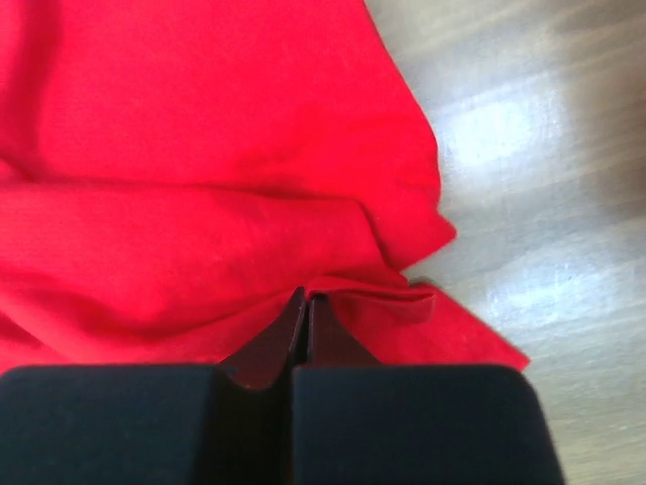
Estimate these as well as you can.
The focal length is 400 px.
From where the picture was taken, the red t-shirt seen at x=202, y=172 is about 16.9 centimetres away.
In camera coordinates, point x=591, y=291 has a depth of 16.1 centimetres.
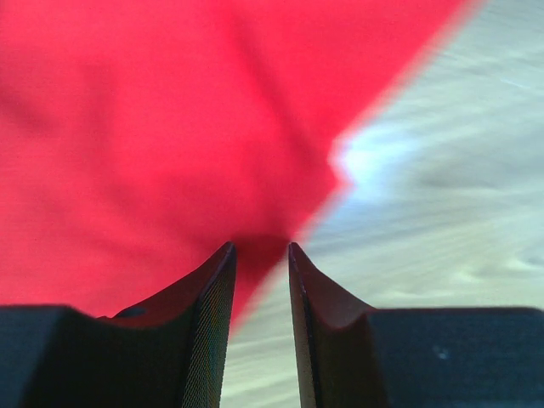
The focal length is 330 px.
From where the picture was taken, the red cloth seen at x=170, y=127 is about 12.7 centimetres away.
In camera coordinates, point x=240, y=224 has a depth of 15.0 centimetres.
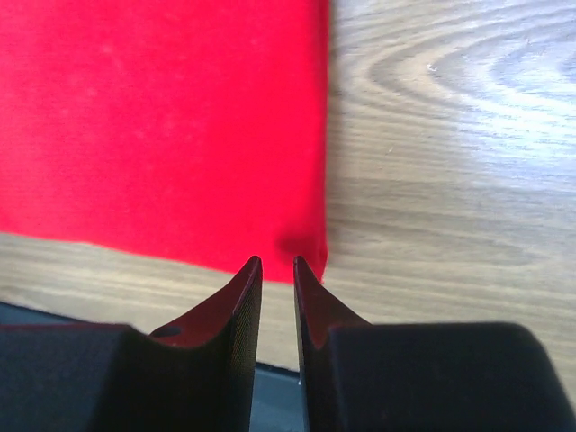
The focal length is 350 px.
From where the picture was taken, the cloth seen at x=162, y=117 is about 15.4 centimetres away.
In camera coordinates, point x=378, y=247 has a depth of 16.7 centimetres.
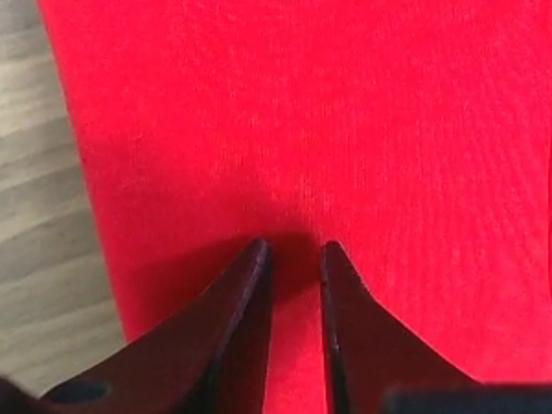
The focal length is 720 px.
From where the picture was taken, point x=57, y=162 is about 13.3 centimetres away.
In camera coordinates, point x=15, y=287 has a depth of 14.1 centimetres.
